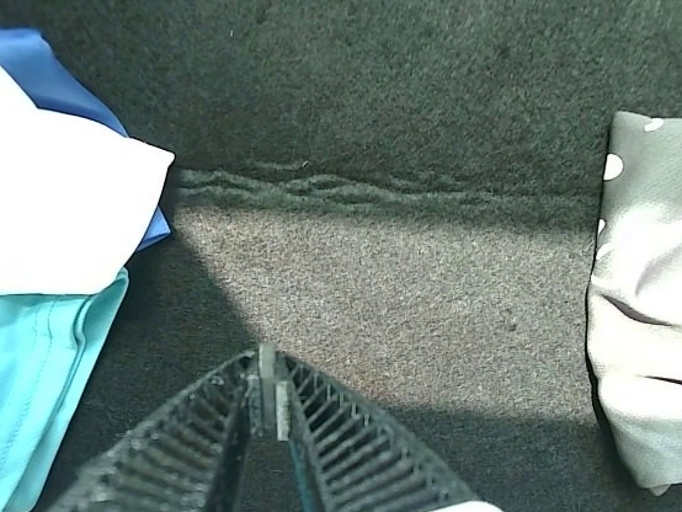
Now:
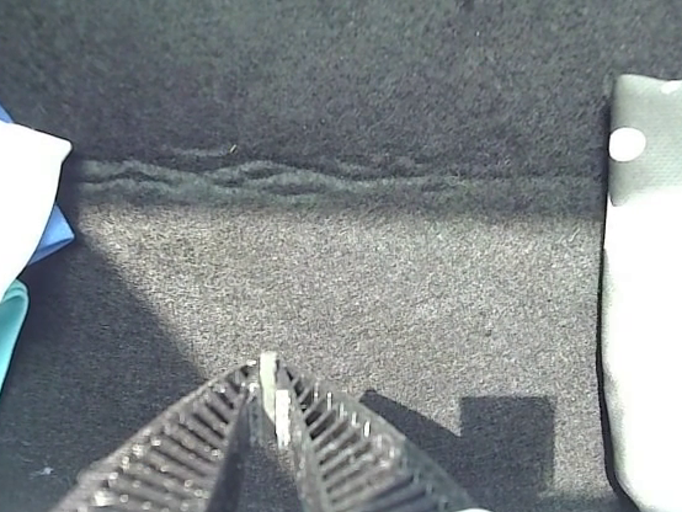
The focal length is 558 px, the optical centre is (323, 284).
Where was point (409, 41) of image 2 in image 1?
[454, 80]
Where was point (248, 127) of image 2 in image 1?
[318, 146]
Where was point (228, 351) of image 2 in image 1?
[289, 335]
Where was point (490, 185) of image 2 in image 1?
[518, 201]
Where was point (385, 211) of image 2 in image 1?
[429, 219]
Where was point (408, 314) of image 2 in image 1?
[444, 309]
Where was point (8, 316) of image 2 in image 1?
[112, 297]
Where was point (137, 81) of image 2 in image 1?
[230, 107]
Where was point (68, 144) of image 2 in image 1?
[172, 155]
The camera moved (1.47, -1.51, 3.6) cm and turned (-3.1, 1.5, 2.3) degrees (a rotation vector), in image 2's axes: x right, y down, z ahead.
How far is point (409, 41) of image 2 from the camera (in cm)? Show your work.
Match in image 1: (454, 80)
Lens distortion: small
With the camera's turn undone = (454, 80) rotated by (3.1, -1.5, -2.3) degrees = (432, 41)
Disparity in x = 432 - 409 = 23 px
Pixels from centre = 432 - 323 = 109 px
Depth = (focal length * move right - pixels from centre * move ahead) / disparity = (558 * 1.47 - 109 * 3.6) / 23 = (820.26 - 392.4) / 23 = 427.86 / 23 = 18.6 cm
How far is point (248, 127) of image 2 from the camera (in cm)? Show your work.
Match in image 1: (318, 146)
Lens distortion: small
With the camera's turn undone = (318, 146) rotated by (3.1, -1.5, -2.3) degrees = (297, 114)
Disparity in x = 297 - 248 = 49 px
Pixels from centre = 297 - 323 = -26 px
Depth = (focal length * move right - pixels from centre * move ahead) / disparity = (558 * 1.47 - (-26) * 3.6) / 49 = (820.26 - (-93.6)) / 49 = 913.86 / 49 = 18.7 cm
